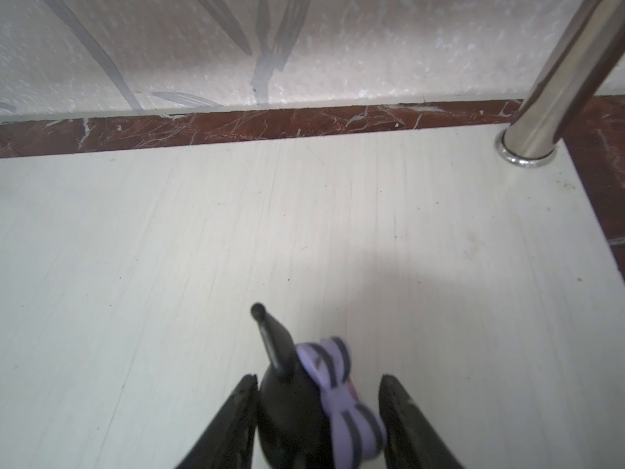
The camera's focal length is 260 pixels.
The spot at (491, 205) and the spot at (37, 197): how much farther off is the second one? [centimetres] 7.5 cm
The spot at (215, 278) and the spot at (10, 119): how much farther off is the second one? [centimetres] 28.2 cm
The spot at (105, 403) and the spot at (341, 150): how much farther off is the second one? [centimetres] 4.7 cm
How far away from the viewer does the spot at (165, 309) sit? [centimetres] 15.0 cm
